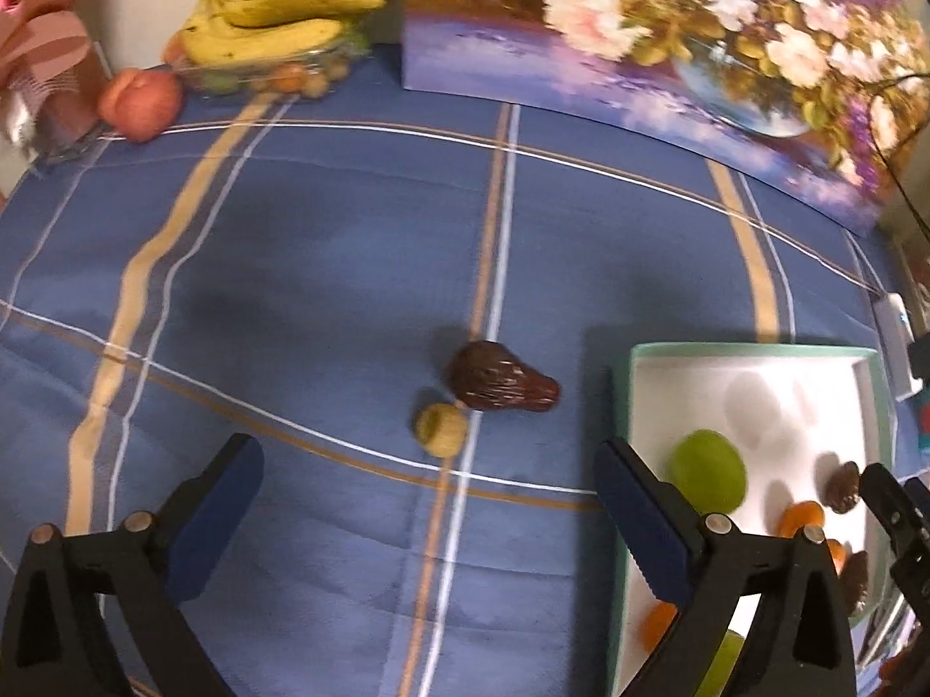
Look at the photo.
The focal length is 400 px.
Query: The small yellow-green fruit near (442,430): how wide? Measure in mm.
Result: 24 mm
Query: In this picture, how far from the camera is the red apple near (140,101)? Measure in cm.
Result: 25.8 cm
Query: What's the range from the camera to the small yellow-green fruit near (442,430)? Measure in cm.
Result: 17.0 cm
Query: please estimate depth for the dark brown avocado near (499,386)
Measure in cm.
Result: 17.1 cm
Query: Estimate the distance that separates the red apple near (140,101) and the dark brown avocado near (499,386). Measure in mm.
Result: 386 mm
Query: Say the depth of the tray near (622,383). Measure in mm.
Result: 177 mm
